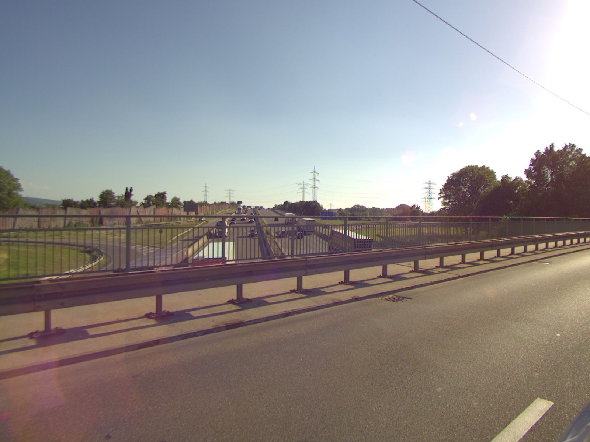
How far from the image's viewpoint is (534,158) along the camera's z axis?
1830 inches

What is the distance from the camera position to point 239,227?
396 inches

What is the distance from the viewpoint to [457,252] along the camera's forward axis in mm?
10195

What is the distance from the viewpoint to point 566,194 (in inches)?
1644

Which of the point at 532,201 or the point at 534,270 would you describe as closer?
the point at 534,270

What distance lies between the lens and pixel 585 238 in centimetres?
2189

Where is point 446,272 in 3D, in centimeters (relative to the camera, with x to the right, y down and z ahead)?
(393, 128, 926)

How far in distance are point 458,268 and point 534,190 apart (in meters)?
44.5

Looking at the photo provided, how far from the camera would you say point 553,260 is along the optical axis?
12.3m

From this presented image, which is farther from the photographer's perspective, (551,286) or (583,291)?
(551,286)

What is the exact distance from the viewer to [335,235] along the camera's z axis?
484 inches

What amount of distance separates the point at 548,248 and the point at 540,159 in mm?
37716

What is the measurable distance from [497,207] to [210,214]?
78958mm

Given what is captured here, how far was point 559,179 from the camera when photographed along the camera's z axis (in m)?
45.3

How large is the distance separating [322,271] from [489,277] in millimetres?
4770

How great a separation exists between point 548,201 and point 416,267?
42.5 m

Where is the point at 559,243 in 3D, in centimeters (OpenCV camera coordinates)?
(1272, 102, 1696)

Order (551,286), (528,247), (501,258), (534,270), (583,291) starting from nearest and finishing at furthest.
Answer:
(583,291), (551,286), (534,270), (501,258), (528,247)

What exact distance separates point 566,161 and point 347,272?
48.6m

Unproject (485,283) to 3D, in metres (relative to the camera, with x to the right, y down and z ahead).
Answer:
(4.39, 1.37, 8.24)

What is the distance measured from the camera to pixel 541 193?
4346cm

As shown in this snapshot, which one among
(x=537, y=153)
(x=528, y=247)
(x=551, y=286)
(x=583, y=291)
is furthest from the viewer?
(x=537, y=153)

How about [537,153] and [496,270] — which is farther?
[537,153]
